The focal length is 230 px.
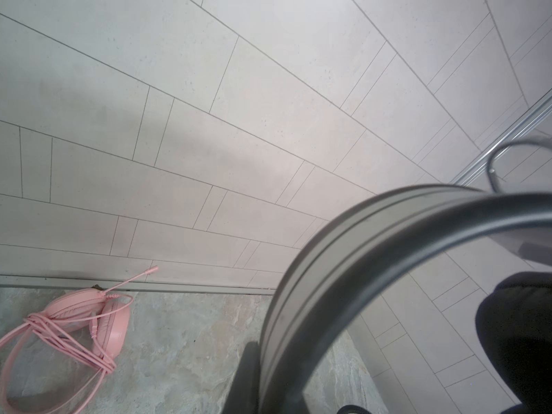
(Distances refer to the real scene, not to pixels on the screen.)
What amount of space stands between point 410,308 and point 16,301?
1.08 metres

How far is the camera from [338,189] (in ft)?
2.13

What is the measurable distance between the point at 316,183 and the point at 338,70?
0.801 feet

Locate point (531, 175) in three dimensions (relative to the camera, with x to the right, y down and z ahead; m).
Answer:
(0.687, -0.078, 0.677)

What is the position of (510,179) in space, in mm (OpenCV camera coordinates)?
(661, -70, 708)

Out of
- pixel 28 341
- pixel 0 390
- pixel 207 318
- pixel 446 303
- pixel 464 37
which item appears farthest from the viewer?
pixel 446 303

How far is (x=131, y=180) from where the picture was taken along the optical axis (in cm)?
43.4

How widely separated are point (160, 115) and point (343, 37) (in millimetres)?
329

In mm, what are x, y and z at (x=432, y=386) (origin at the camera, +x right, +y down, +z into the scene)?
(490, 526, 729)

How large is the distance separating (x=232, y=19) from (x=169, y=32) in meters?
0.09

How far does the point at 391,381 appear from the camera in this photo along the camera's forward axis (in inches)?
32.37

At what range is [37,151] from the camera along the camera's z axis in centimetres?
35.1

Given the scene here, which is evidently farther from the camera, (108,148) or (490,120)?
(490,120)

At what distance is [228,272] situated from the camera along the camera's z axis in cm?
72.3

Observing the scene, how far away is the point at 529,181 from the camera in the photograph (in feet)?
2.22

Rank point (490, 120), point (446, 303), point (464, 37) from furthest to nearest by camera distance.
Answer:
point (446, 303) → point (490, 120) → point (464, 37)

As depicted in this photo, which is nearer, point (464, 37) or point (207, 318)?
point (464, 37)

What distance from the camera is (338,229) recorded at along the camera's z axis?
0.238ft

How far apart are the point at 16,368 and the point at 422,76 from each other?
3.018 feet

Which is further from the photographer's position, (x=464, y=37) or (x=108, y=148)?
(x=464, y=37)

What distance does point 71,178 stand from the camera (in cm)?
39.3

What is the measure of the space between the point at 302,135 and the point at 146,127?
298 millimetres

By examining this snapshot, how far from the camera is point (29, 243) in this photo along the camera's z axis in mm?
435
